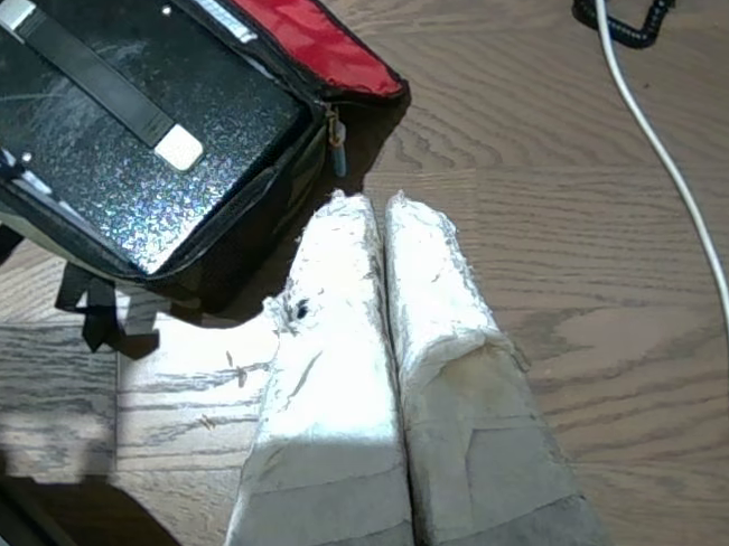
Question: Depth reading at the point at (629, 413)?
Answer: 64.9 centimetres

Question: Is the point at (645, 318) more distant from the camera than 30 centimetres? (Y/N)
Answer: Y

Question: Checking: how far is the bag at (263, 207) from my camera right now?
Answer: 52.7 centimetres

